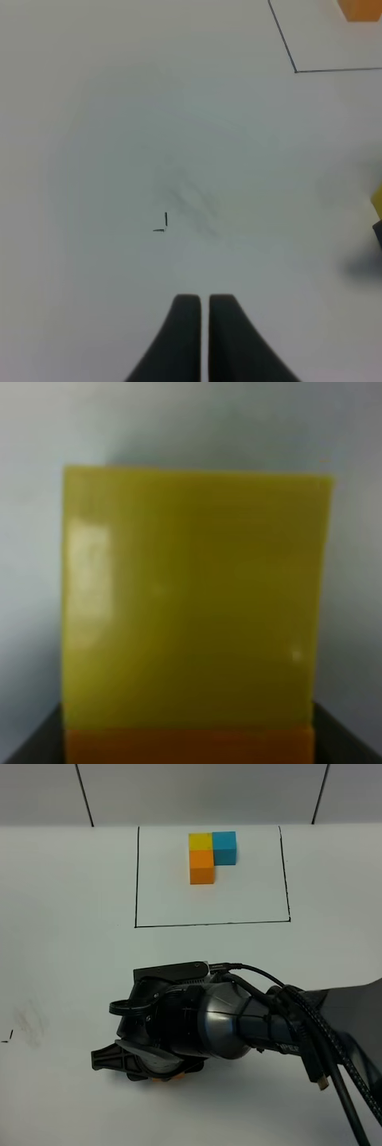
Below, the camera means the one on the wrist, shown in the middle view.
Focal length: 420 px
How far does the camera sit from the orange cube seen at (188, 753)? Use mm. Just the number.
80

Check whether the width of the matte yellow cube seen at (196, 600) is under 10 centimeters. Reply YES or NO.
YES

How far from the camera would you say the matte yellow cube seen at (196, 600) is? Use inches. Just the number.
3.0

